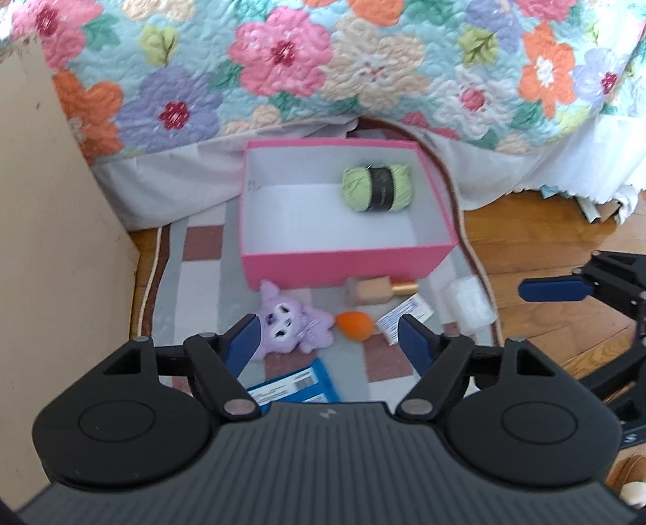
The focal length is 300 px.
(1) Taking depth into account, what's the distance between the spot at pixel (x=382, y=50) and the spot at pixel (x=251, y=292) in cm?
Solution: 38.4
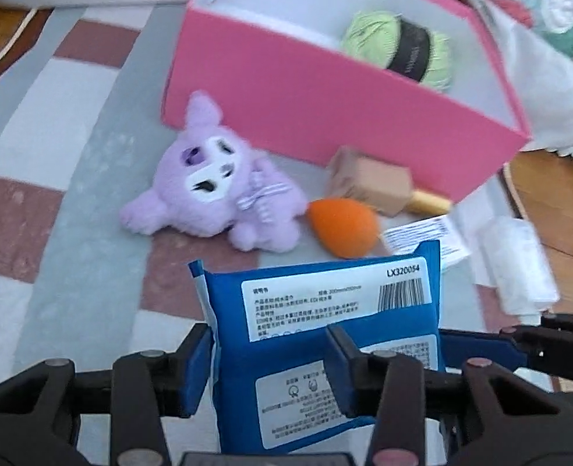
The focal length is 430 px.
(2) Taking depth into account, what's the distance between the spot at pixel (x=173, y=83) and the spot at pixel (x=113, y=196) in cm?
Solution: 8.7
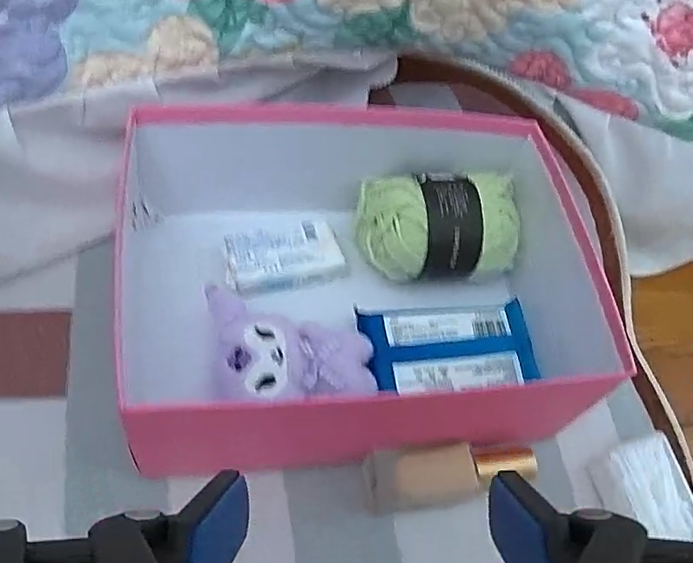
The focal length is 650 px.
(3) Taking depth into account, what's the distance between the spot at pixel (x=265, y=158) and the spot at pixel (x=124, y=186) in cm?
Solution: 11.8
